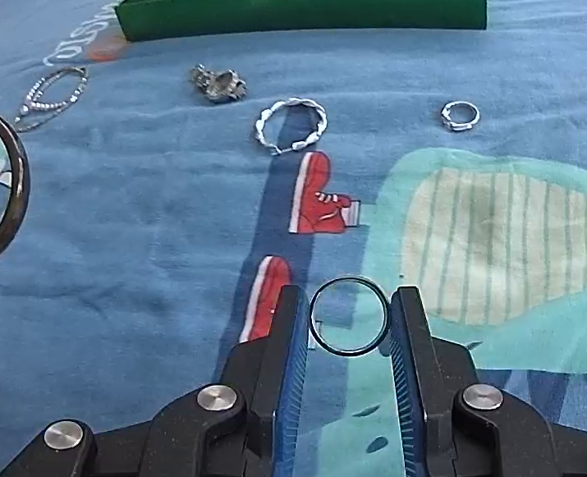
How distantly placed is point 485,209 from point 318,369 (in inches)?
3.95

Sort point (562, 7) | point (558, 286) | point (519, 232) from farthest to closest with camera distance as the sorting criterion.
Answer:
point (562, 7), point (519, 232), point (558, 286)

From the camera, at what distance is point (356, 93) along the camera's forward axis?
27.7 centimetres

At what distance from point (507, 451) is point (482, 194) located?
0.559 ft

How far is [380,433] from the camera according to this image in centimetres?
16.4

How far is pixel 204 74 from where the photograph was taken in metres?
0.32

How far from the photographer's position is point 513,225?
203mm

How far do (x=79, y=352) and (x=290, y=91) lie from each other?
0.19 metres

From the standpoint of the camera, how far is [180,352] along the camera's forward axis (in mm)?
205

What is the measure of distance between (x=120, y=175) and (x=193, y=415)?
9.23 inches

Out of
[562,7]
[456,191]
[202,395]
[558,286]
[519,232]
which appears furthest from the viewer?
[562,7]

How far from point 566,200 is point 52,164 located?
0.31 meters

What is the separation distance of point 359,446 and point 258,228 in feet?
0.37

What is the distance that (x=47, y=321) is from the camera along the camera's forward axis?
0.770ft

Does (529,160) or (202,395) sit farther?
(529,160)

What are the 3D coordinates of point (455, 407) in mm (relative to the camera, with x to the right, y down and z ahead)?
(25, 28, 75)

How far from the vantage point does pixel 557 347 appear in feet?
0.54

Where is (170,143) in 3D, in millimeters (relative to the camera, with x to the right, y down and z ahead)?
(-74, -55, 292)

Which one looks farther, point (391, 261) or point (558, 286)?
point (391, 261)

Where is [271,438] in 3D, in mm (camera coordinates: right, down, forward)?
(-4, 34, 81)

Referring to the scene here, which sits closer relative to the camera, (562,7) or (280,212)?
(280,212)

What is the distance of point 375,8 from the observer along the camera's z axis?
313 mm

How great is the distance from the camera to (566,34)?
27.6 cm
